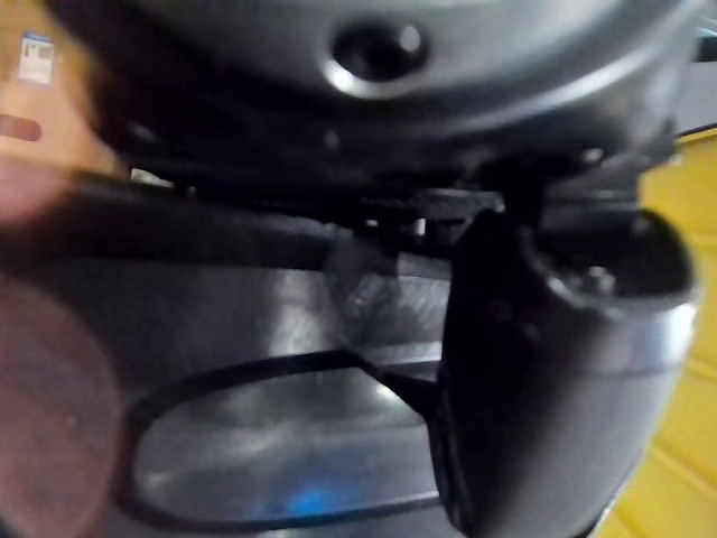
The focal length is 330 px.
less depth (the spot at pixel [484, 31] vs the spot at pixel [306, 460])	the spot at pixel [484, 31]
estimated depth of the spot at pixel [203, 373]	3 in
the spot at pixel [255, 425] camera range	4 in
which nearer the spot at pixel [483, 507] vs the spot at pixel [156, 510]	the spot at pixel [483, 507]
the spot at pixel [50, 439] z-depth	3 in
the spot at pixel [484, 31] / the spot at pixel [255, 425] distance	4 in
